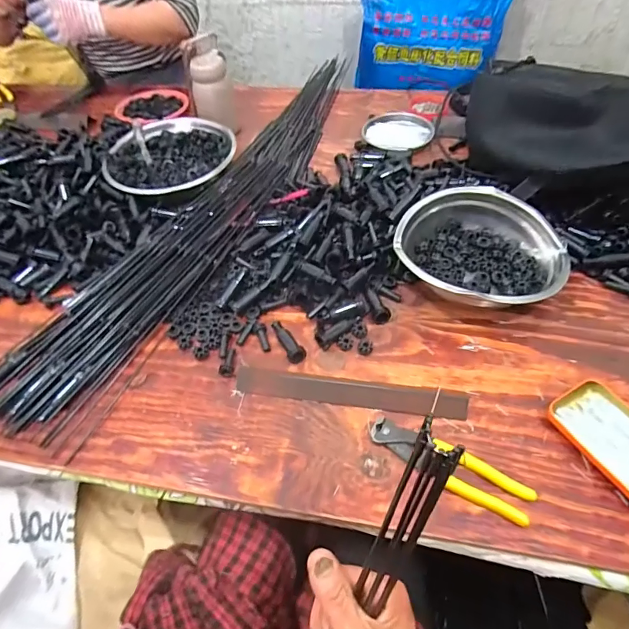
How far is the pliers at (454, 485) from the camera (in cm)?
43.3
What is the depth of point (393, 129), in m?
0.84
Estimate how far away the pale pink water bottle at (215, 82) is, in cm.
85.9
